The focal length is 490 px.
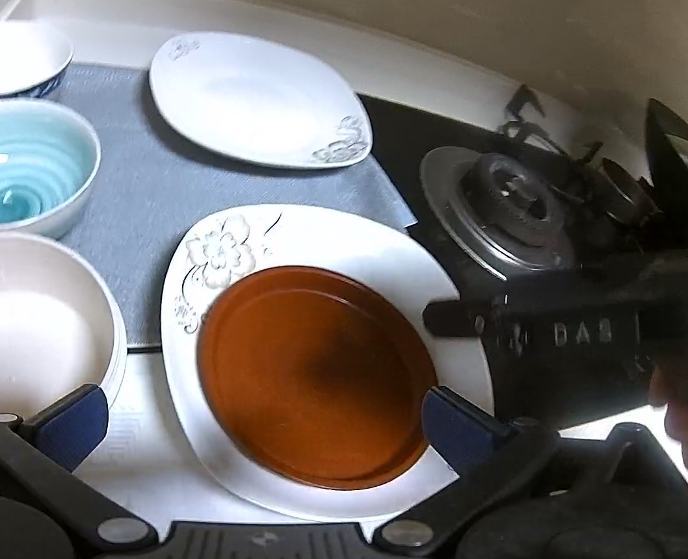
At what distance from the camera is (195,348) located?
0.254 m

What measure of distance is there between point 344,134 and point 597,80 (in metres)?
0.560

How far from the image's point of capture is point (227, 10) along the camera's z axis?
1.577 ft

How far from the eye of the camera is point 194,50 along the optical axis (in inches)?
16.52

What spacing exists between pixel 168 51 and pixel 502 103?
50.7 cm

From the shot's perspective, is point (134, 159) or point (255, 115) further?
point (255, 115)

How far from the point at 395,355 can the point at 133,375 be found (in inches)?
6.64

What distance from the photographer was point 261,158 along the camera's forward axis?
1.238 ft

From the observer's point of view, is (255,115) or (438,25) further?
(438,25)

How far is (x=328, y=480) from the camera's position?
24.4 cm

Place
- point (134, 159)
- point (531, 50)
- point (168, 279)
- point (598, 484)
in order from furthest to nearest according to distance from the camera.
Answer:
point (531, 50) → point (134, 159) → point (168, 279) → point (598, 484)

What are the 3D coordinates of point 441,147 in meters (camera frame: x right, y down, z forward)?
(0.114, -0.149, 0.532)

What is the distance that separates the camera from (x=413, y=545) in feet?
0.194

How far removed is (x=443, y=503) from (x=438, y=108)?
0.604 meters

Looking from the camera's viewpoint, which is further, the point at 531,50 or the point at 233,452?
the point at 531,50

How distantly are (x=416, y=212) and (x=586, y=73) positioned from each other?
51.6 centimetres

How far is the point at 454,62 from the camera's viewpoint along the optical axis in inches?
24.15

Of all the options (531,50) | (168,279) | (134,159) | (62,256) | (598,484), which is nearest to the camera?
(598,484)

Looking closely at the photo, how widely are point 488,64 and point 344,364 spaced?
55.1 cm

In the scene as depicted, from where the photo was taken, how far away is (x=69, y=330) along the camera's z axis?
22.4cm

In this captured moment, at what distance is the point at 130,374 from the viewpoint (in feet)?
0.802

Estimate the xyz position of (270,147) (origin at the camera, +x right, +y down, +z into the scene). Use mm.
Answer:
(-62, -114, 405)

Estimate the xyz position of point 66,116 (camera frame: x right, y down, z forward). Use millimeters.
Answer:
(-178, -108, 264)
